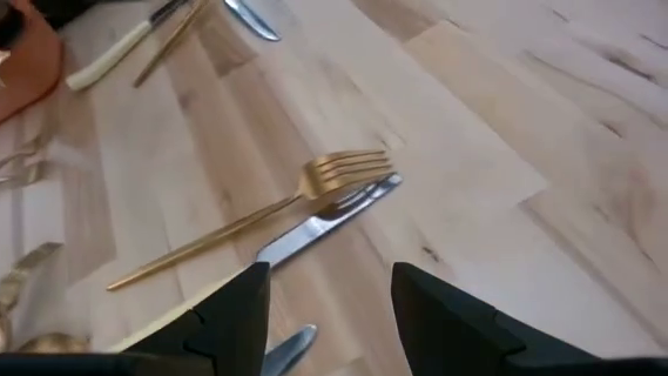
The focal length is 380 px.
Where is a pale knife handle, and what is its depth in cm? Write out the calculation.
Pixel: (93, 72)
Edges: (71, 87), (151, 27)
Span in the image = √((151 − 71)² + (87 − 27)²) = 100 px
True span ≈ 11.0 cm
Distance from the camera = focal length × true span / span in the image = 380 × 11.0 / 100 = 41.8 cm
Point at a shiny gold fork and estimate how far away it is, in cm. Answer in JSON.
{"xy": [335, 174], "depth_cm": 23.1}
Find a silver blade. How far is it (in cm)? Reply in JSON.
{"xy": [319, 225], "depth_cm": 23.6}
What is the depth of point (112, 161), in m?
0.341
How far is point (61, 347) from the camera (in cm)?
26.1
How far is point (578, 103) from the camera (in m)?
0.216
